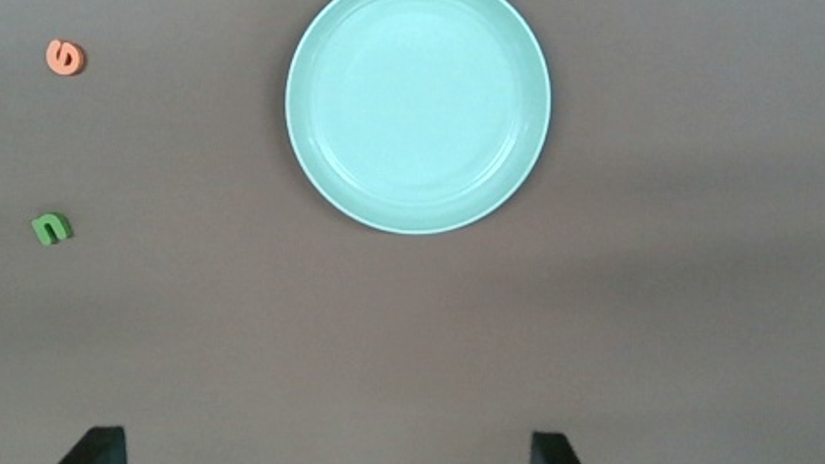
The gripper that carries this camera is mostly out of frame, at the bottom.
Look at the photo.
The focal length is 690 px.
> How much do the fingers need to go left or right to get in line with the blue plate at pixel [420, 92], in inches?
right: 1.8
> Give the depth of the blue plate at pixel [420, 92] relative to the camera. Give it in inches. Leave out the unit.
20.9
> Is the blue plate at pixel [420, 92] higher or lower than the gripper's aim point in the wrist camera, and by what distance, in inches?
up: 3.8
